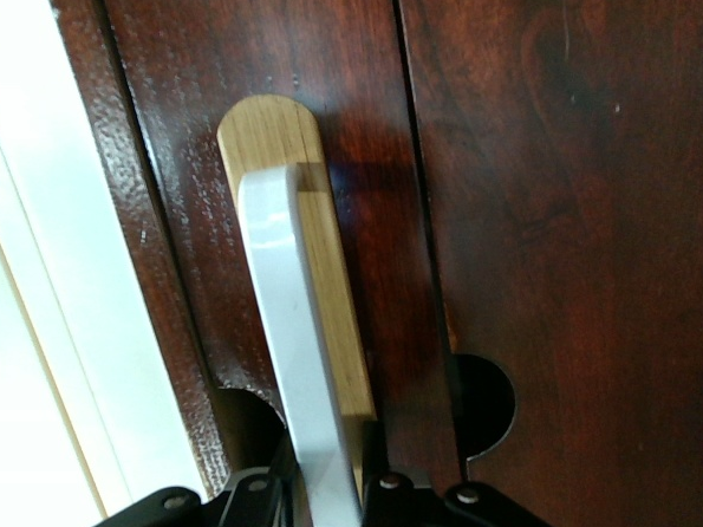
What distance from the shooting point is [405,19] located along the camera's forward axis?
0.130 metres

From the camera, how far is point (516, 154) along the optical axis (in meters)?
0.138

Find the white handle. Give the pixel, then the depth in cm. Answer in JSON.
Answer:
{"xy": [291, 353], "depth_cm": 11.9}

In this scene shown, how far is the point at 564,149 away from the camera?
13.7cm

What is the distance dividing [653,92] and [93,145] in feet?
0.551

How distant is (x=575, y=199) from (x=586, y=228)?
1.0cm

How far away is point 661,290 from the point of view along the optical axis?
14.6cm

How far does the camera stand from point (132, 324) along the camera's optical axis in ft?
0.509

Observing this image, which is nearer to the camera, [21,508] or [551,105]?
[551,105]

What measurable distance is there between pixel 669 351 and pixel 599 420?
0.109ft

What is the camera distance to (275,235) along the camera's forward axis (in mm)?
113

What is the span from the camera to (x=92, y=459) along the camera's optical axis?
168 mm

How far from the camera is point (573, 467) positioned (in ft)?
0.531

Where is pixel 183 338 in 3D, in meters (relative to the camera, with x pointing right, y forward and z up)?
(-0.057, 0.155, -0.025)

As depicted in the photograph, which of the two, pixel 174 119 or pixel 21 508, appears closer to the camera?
pixel 174 119

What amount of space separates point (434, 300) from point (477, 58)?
7.4 centimetres

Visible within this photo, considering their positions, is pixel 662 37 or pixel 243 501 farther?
pixel 662 37

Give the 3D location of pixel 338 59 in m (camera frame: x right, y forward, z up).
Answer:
(-0.004, 0.134, 0.059)
